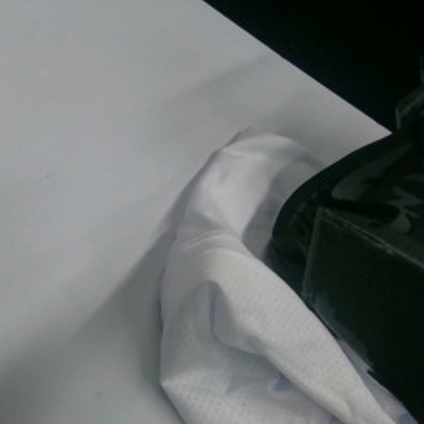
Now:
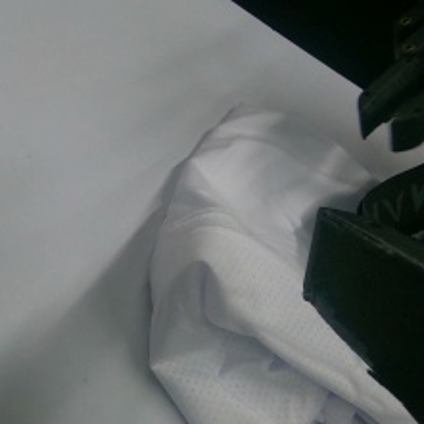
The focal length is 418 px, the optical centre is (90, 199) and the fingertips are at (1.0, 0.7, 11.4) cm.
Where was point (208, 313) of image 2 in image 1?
[217, 332]
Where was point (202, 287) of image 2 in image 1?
[212, 306]
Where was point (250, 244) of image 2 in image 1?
[257, 266]
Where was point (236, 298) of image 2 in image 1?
[245, 317]
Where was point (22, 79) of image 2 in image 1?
[34, 99]
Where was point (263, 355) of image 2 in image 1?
[269, 376]
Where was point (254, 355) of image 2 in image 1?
[260, 375]
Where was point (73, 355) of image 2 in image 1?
[85, 369]
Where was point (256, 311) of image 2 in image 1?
[263, 330]
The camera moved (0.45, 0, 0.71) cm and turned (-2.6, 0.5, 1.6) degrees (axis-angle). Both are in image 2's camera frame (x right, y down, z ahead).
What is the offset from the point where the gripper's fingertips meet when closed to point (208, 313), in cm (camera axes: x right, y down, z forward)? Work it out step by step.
Match in image 1: (217, 332)
Lens distortion: small
Corrected for the turn = (217, 332) rotated by (2.6, -0.5, -1.6) degrees = (215, 308)
Parallax in x = 215 - 208 = 7 px, too small to triangulate
Depth by eye: about 14.7 cm
Right of the camera = (x - centre x) * depth / focal length = (208 - 90) * 14.7 / 418 = 4.1 cm
Down from the camera = (y - centre y) * depth / focal length = (313 - 199) * 14.7 / 418 = 4.0 cm
From the fingertips = (right, down, depth) - fingertips = (4.1, 4.0, 14.7) - (1.0, 0.7, 11.4) = (3.1, 3.3, 3.3) cm
Between the fingers? no
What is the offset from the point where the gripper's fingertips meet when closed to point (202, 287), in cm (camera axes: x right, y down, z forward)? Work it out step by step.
Match in image 1: (212, 306)
Lens distortion: small
Corrected for the turn = (212, 306) rotated by (2.6, -0.5, -1.6) degrees = (209, 282)
Parallax in x = 209 - 202 = 7 px, too small to triangulate
Depth by eye: about 14.5 cm
Right of the camera = (x - centre x) * depth / focal length = (202 - 90) * 14.5 / 418 = 3.9 cm
Down from the camera = (y - centre y) * depth / focal length = (287 - 199) * 14.5 / 418 = 3.1 cm
From the fingertips = (right, down, depth) - fingertips = (3.9, 3.1, 14.5) - (1.0, 0.7, 11.4) = (2.9, 2.4, 3.1) cm
Between the fingers? no
